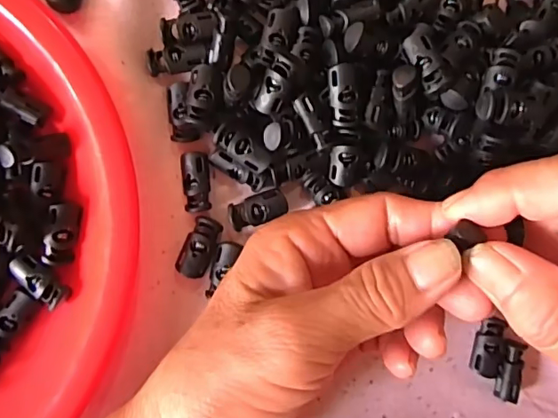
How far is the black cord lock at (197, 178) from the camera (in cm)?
23.3
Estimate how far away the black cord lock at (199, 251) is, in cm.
23.1
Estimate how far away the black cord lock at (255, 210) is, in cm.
23.5
